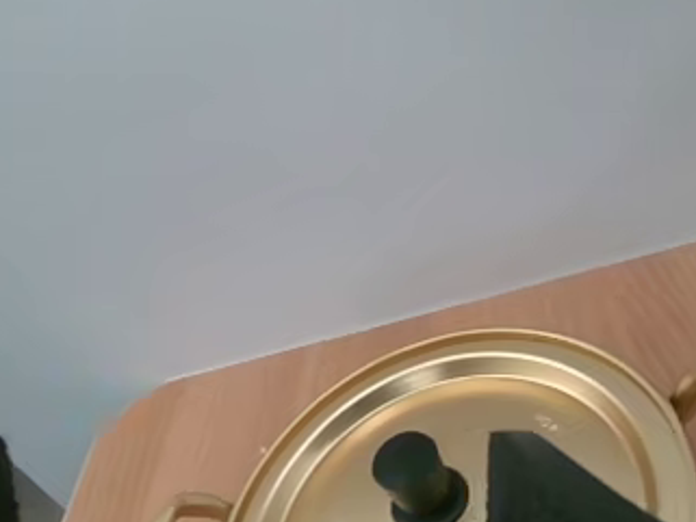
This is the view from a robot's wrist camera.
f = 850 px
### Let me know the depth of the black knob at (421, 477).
268 mm

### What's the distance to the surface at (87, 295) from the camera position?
496 mm

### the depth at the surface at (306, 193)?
438 mm

